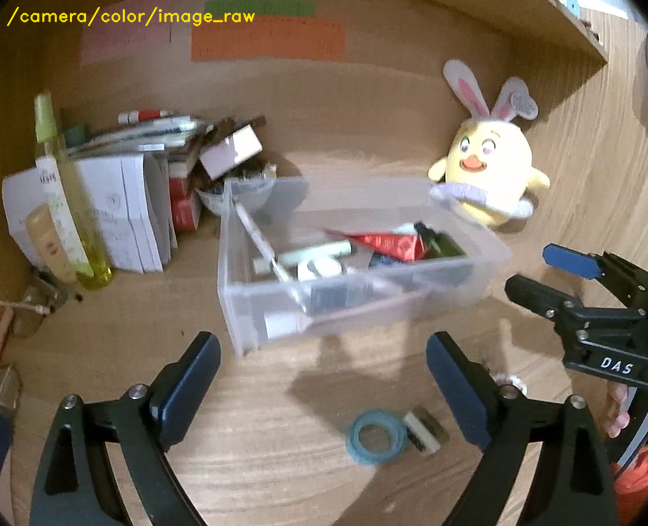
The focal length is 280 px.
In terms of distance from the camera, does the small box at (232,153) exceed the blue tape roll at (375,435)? Yes
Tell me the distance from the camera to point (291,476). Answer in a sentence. Its depth is about 14 centimeters.
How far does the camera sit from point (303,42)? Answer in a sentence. I'd say 28 centimeters.
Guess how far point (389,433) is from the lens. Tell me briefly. 17 centimeters or so.
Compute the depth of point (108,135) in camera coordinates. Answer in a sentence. The camera is 22 centimeters from point (108,135).
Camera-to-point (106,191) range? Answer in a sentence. Its depth is about 20 centimeters.
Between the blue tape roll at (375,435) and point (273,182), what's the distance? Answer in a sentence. I'd say 26 centimeters.
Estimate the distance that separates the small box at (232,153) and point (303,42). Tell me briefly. approx 19 centimeters
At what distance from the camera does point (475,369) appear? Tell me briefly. 8 centimeters from the camera.
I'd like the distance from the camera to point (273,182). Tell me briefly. Somewhere near 28 centimeters.
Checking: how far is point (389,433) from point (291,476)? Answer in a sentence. The distance is about 7 centimeters.
